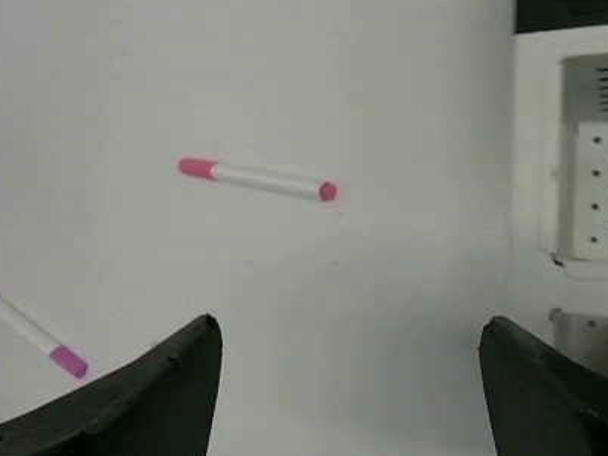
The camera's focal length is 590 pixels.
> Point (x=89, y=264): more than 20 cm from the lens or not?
yes
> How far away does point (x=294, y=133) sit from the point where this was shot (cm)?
approx. 40.3 cm
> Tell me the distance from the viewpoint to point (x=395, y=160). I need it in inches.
approx. 14.5 in
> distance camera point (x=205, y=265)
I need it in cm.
approx. 43.0 cm
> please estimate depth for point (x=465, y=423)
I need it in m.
approx. 0.339 m
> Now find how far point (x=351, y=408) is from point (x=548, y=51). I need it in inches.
approx. 9.8 in
